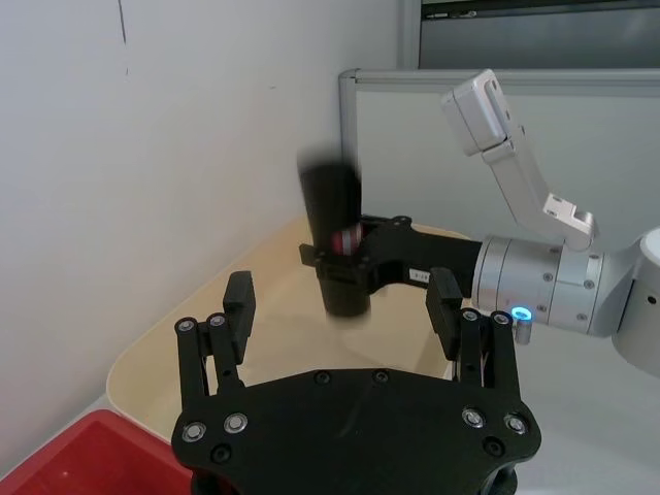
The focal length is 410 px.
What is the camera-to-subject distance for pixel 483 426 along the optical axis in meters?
0.095

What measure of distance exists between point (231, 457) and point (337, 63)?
73.5cm

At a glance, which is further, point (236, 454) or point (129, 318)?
point (129, 318)

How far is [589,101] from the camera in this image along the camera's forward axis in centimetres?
60.9

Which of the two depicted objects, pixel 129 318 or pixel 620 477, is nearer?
pixel 620 477

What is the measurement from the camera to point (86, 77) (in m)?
0.335

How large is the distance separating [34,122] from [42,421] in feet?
0.855

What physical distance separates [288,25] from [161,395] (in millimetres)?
497

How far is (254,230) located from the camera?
0.605 meters

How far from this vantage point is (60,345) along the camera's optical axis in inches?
14.52

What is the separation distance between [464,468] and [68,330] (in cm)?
39.9

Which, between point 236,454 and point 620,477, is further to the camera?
point 620,477

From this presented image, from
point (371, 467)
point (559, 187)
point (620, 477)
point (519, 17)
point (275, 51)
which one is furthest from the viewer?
point (519, 17)

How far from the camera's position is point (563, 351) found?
44.3 cm

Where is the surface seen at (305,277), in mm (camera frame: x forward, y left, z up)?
(566, 36, -51)

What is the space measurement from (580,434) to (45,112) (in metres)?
0.531

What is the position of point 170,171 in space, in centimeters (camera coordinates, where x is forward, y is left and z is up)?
(44.0, 17.5, 7.6)

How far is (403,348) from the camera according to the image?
471mm

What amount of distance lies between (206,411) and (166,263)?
0.400m

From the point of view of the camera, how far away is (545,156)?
26.48 inches

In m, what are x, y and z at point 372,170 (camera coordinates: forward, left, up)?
(0.819, -0.083, 0.142)

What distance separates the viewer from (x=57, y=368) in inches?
14.55

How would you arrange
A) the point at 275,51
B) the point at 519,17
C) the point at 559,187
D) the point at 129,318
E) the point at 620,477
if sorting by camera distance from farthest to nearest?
the point at 519,17
the point at 559,187
the point at 275,51
the point at 129,318
the point at 620,477
